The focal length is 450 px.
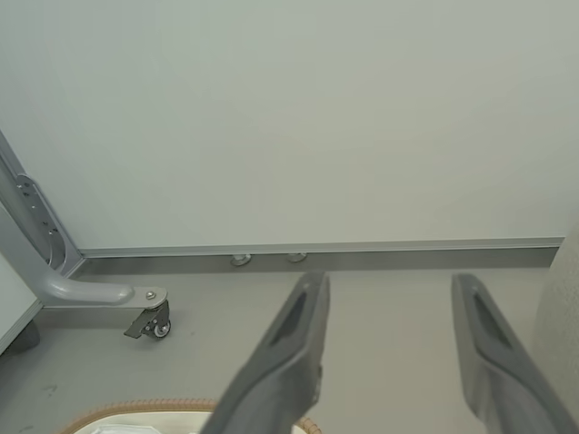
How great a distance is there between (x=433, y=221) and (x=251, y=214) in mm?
307

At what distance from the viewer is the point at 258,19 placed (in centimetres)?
60.4

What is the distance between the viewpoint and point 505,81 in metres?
0.562

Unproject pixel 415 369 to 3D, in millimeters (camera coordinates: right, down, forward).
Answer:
(181, 222, 611)

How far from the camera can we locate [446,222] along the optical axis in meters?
0.703

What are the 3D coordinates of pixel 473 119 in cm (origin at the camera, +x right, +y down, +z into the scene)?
(25.7, -13.9, 60.1)

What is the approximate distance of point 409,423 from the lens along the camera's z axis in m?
0.545

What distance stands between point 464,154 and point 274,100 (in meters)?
0.288

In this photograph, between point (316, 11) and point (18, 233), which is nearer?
point (316, 11)

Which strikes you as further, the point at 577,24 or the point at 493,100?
the point at 493,100

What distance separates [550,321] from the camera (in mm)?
379

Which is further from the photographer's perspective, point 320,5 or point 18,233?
point 18,233

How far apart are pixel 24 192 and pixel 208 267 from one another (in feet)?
1.089

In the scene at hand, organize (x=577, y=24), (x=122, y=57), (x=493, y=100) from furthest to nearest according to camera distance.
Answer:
(x=122, y=57)
(x=493, y=100)
(x=577, y=24)

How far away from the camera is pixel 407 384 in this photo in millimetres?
594

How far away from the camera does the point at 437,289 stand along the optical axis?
729mm

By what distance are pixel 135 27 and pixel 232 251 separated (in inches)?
14.98

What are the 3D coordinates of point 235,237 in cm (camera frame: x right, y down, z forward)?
(-9.1, 3.8, 82.2)

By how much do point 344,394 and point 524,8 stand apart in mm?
555

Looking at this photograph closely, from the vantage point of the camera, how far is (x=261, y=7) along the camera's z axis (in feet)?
1.954

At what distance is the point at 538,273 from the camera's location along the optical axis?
707 mm

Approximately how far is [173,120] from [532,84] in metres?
0.517

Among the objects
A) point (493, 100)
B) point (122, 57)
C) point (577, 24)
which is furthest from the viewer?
point (122, 57)
